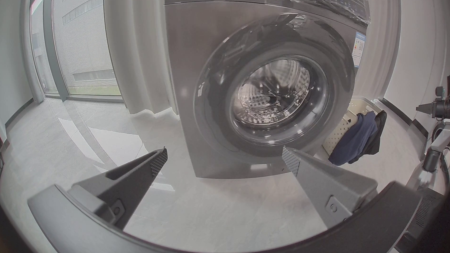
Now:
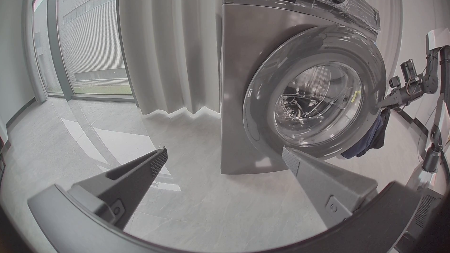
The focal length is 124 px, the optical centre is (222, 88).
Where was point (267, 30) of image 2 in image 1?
[213, 26]
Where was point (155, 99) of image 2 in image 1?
[142, 100]
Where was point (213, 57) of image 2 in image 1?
hidden
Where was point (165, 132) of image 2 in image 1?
[149, 132]
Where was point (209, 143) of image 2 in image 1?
hidden
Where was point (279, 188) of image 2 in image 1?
[256, 195]
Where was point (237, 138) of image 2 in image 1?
[201, 141]
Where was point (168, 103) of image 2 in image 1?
[153, 103]
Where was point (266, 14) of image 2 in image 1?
[211, 8]
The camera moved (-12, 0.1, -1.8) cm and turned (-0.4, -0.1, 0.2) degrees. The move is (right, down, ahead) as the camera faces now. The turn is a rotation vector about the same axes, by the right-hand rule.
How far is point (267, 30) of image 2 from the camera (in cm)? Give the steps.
Same point in image 1: (213, 26)
Lens distortion: too large to triangulate
Depth by eye ≈ 25.8 cm
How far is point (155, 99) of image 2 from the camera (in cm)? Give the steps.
Same point in image 1: (142, 100)
Lens distortion: too large to triangulate
Depth by eye ≈ 94.8 cm
